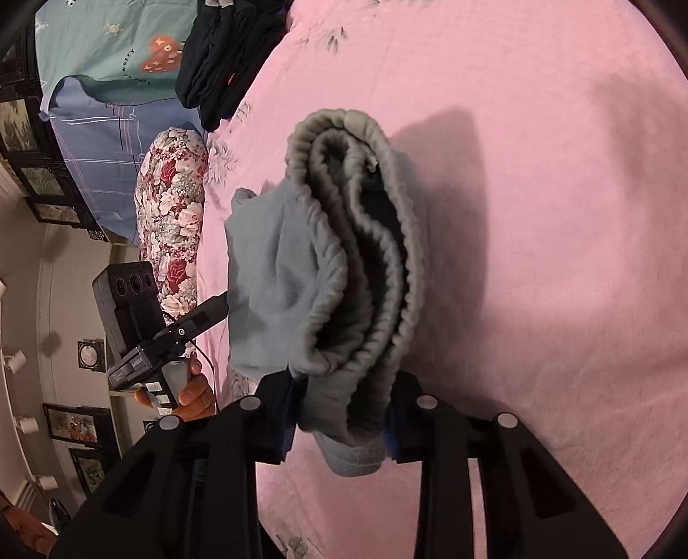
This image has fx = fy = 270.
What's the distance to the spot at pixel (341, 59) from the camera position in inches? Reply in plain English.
Looking through the camera, the spot at pixel (341, 59) is about 6.8 inches away.
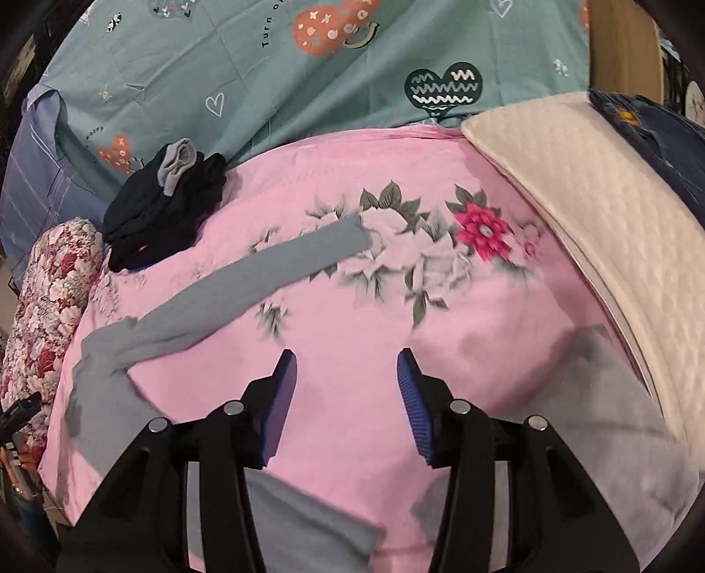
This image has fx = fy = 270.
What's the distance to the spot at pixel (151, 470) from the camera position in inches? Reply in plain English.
Looking through the camera, the spot at pixel (151, 470) is about 1.7 inches away.
